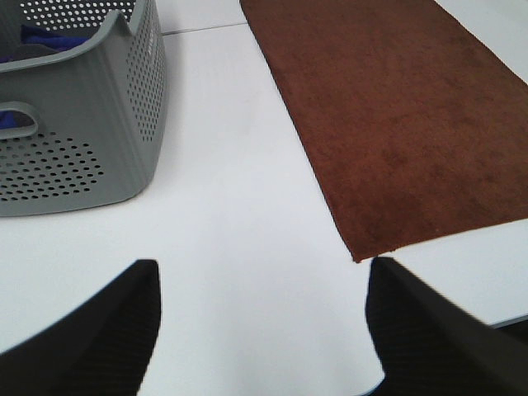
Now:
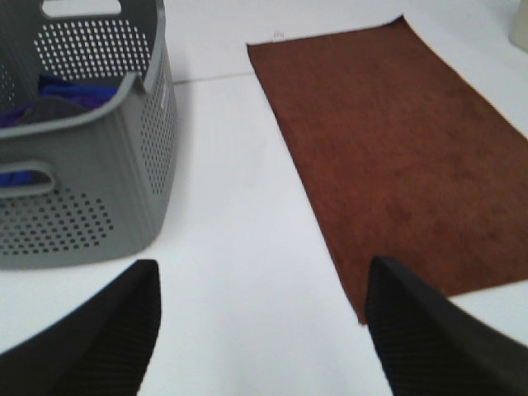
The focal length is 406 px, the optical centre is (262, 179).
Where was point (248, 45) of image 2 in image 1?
out of view
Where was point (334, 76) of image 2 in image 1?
[330, 25]
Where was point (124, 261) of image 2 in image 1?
[118, 208]
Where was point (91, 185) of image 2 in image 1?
[76, 126]
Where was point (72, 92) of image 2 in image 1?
[55, 42]
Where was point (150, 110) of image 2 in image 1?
[136, 54]
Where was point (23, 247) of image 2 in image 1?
[12, 194]
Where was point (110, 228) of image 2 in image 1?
[100, 173]
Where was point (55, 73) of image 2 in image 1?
[38, 24]
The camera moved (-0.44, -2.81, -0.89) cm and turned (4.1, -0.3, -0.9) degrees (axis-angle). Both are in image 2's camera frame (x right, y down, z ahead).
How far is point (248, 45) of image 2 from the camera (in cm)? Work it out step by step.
Match in image 1: out of view, so can't triangulate
Depth ≈ 79.6 cm
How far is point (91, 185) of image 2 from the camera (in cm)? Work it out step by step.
Match in image 1: (76, 126)
Lens distortion: small
Corrected for the turn = (76, 126) rotated by (-4.1, 0.3, 0.9) degrees = (80, 153)
Shift in y = 153 - 185 = -32 px
Pixels from centre = 153 - 179 = -26 px
Depth = (focal length · move down - pixels from centre · move ahead) / shift = (406 · (-2.81) - (-26) · (-0.89)) / (-32) = (-1140.86 - 23.14) / (-32) = -1164 / (-32) = 36.4 cm
